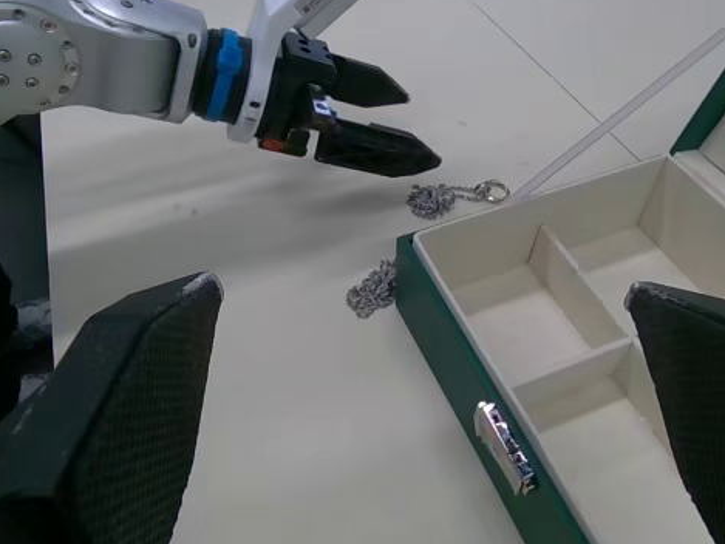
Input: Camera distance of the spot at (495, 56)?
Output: About 50 centimeters.
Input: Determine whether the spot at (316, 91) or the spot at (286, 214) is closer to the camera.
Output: The spot at (316, 91).
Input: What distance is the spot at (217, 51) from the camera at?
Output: About 30 centimeters.
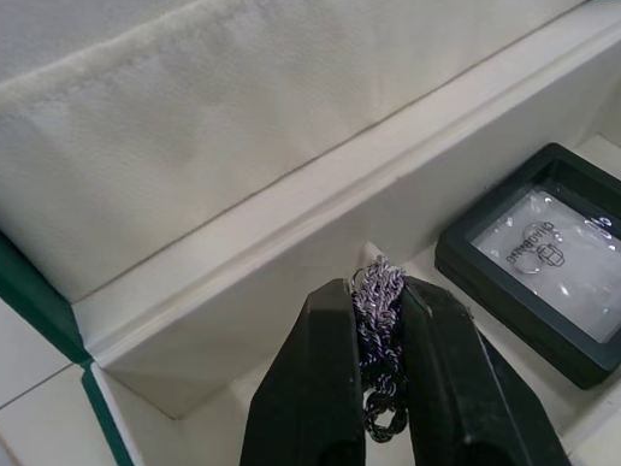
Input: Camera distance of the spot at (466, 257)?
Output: About 16 centimeters.
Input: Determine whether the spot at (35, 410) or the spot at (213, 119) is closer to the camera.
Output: The spot at (213, 119).
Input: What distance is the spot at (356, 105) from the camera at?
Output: About 14 centimeters.
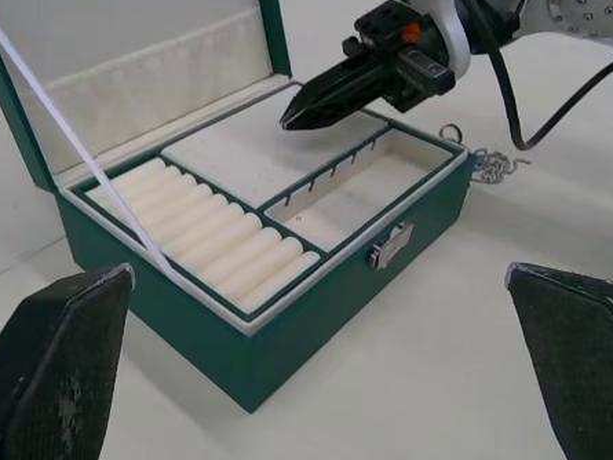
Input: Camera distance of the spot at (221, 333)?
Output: About 26 centimeters.
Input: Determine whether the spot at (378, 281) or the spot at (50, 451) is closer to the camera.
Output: The spot at (50, 451).
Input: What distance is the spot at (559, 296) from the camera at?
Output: About 8 centimeters.
